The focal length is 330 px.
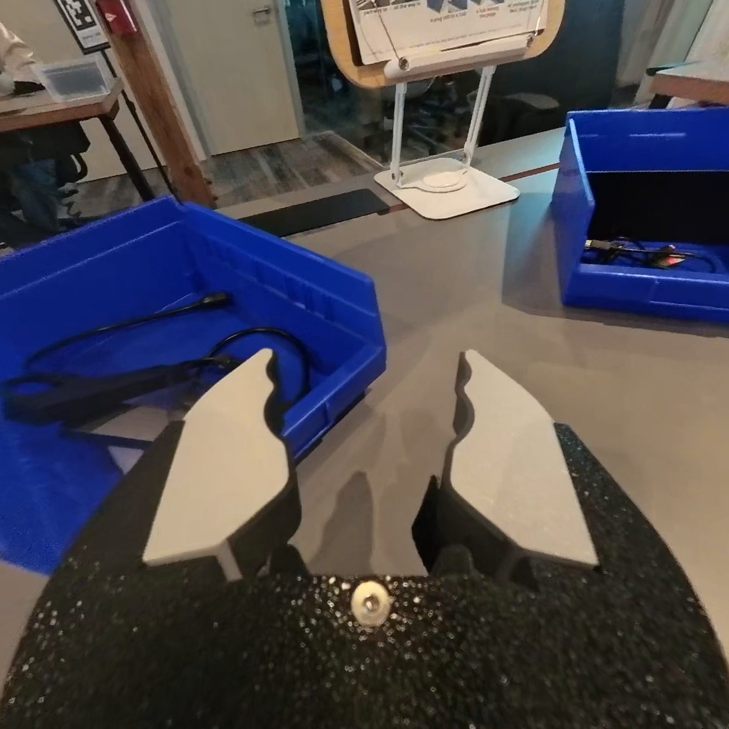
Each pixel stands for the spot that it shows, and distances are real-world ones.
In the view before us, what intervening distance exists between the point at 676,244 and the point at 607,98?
1207 millimetres

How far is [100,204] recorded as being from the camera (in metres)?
2.638

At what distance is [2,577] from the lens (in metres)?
0.208

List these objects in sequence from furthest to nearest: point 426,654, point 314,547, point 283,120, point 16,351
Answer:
point 283,120 > point 16,351 > point 314,547 > point 426,654

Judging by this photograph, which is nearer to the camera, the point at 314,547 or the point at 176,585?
the point at 176,585

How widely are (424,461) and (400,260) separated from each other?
0.902 feet

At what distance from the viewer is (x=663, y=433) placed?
0.236 meters

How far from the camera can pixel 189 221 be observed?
13.82 inches

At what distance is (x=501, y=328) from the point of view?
32.4 cm

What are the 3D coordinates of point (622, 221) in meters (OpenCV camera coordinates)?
(0.298, -0.164, 0.385)

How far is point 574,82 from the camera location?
3.704 feet

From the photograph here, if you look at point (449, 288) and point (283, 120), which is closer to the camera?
point (449, 288)

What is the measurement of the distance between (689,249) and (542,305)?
0.672ft

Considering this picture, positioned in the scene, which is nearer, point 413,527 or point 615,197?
point 413,527

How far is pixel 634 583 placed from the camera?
54 mm

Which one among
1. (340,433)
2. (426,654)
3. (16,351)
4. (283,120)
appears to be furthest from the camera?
(283,120)

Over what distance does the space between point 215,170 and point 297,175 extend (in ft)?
2.679

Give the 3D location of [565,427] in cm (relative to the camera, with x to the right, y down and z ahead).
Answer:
(5.4, 1.7, 8.7)

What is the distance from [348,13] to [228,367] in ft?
1.373

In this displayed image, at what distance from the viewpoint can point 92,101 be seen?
3.958 feet

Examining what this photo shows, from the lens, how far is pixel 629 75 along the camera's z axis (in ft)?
10.386

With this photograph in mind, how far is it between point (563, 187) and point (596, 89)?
1169 mm

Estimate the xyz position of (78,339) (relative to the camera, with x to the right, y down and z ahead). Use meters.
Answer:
(-0.277, -0.023, 0.325)
